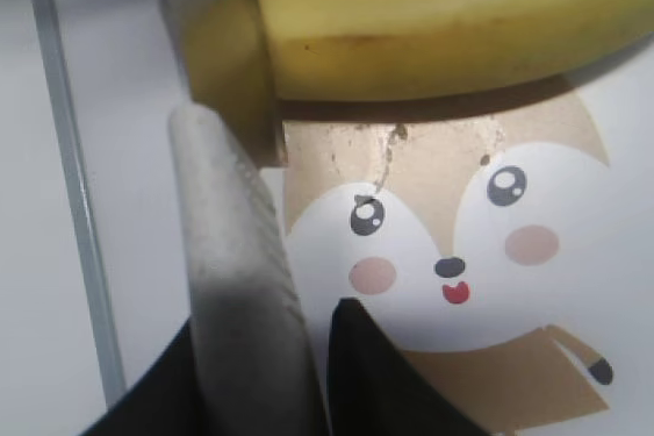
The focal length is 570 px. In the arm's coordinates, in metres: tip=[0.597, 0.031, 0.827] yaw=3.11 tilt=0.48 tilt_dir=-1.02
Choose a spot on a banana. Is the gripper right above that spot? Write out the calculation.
Banana: at (353, 38)
Where the gripper would land: (278, 352)
Error right in the picture ≈ 0.014 m
Error up in the picture ≈ 0.070 m
Picture right, in the arm's axes = (cos(yaw), sin(yaw)) = (cos(3.11), sin(3.11)) = (-1.000, 0.032)
Picture up, in the arm's axes = (-sin(yaw), cos(yaw)) = (-0.032, -1.000)
Move = error right × picture right + error up × picture up = 0.014 × (-1.000, 0.032) + 0.070 × (-0.032, -1.000) = (-0.016, -0.070) m
Goal = tip + move = (0.597, 0.031) + (-0.016, -0.070) = (0.581, -0.039) m
Distance to move = √((-0.016)² + (-0.070)²) = 0.072 m
Lined up (within 0.02 m)? 0.072 ≥ 0.02, so no
